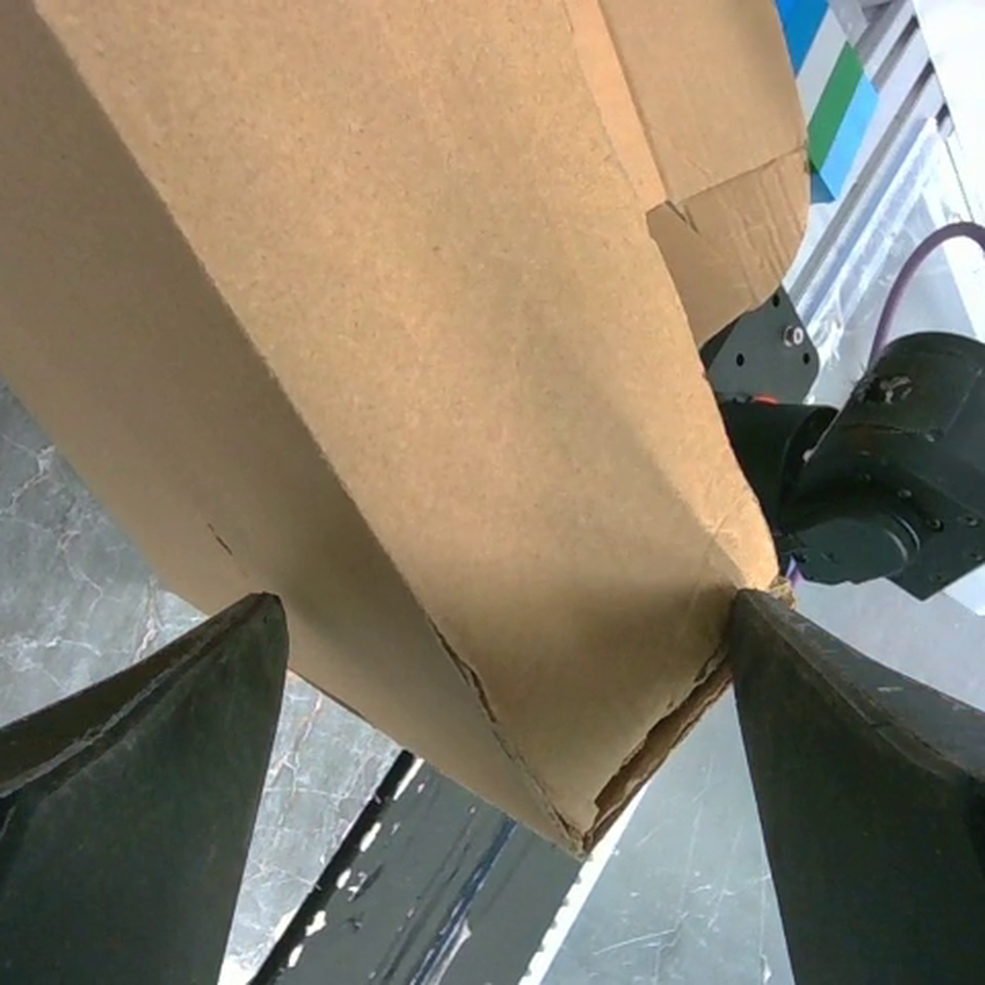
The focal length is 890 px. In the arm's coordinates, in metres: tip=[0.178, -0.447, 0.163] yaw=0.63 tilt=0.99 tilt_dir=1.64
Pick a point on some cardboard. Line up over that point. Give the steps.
Cardboard: at (261, 216)
Where the gripper would land: (503, 605)
Gap right in the image ~ -0.052 m
Gap up in the image ~ 0.053 m
Image right, in the arm's axes = (cos(yaw), sin(yaw)) = (cos(0.63), sin(0.63)) = (0.808, 0.589)
Image up, in the arm's axes = (-sin(yaw), cos(yaw)) = (-0.589, 0.808)
Move = gap right * image right + gap up * image up = -0.052 * (0.808, 0.589) + 0.053 * (-0.589, 0.808) = (-0.073, 0.012) m
Target = tip + move = (0.178, -0.447) + (-0.073, 0.012) = (0.105, -0.435) m
Distance to move = sqrt((-0.073)**2 + 0.012**2) = 0.074 m
Lined up before the move (within 0.02 m)? 0.074 >= 0.02, so no
